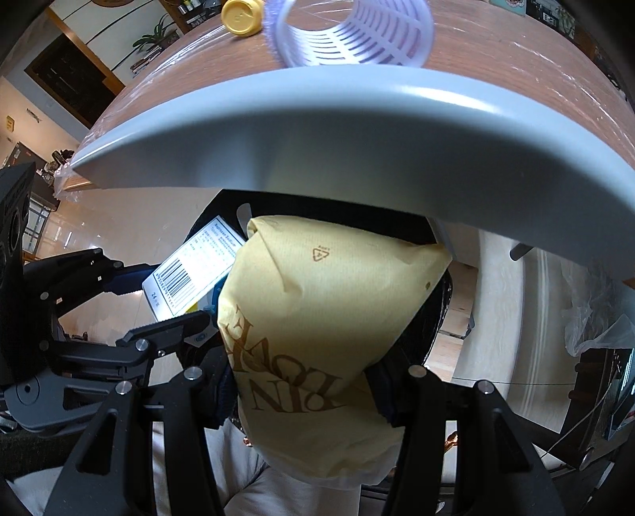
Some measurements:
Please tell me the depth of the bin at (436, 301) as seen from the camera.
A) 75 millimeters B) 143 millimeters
B
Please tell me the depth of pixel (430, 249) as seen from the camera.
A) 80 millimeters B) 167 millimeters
A
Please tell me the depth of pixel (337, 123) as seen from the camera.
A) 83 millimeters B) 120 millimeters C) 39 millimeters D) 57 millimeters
C
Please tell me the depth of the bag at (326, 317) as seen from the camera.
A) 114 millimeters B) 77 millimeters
B
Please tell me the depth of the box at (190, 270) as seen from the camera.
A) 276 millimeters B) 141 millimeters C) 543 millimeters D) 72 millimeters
B
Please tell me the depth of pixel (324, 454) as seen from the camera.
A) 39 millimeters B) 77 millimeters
B
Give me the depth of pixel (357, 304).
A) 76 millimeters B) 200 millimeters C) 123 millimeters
A
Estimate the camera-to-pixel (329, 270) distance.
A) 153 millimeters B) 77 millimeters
B
